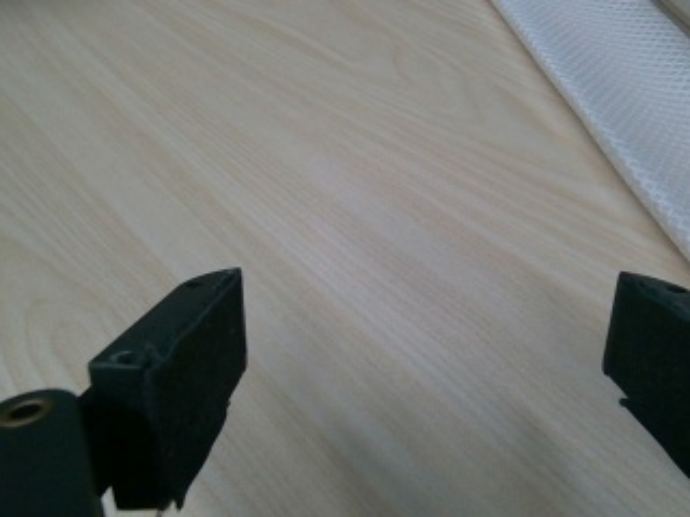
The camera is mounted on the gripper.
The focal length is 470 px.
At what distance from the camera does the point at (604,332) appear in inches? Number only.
5.1

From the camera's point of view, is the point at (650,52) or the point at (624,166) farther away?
point at (650,52)

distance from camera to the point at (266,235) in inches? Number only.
6.4

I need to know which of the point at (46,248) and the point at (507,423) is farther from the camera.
point at (46,248)

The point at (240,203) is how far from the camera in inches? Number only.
6.8

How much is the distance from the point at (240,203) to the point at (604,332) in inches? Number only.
5.0

